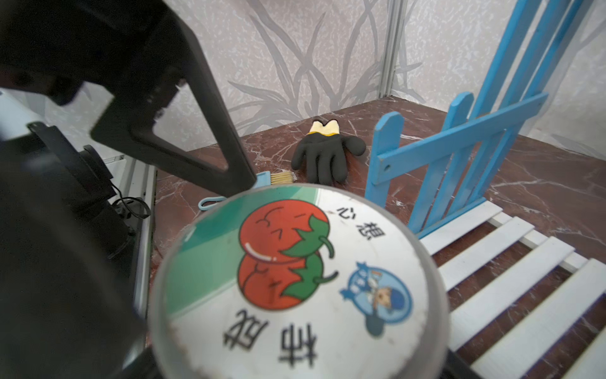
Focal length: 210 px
| farther target (the spot at pixel [122, 87], the spot at pixel [492, 271]) | The spot at pixel [492, 271] |
| the spot at pixel [352, 50] distance to camera | 63.4 cm |
| real distance the spot at pixel [294, 64] to the spot at pixel [122, 87] | 56.8 cm |
| the spot at pixel [294, 64] depth (from camera) | 58.5 cm |
| range to the spot at pixel [466, 263] | 21.9 cm |
| the spot at pixel [329, 54] depth beyond the spot at pixel [156, 81] | 51.3 cm |
